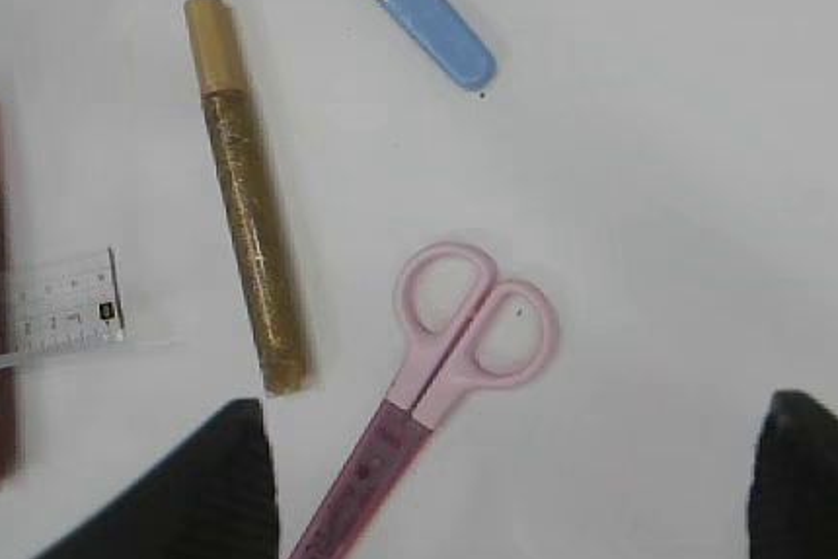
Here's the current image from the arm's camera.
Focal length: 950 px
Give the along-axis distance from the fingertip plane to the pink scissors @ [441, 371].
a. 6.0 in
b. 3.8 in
a.
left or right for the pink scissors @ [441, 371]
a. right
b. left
b.
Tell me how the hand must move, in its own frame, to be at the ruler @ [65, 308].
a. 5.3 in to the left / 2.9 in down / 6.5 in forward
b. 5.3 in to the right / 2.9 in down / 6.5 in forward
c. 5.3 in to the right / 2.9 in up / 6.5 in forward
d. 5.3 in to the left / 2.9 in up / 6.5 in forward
a.
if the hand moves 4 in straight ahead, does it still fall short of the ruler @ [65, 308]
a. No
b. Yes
b.
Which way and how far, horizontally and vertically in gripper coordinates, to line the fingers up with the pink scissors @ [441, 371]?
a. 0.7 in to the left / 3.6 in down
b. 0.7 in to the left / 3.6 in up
a.
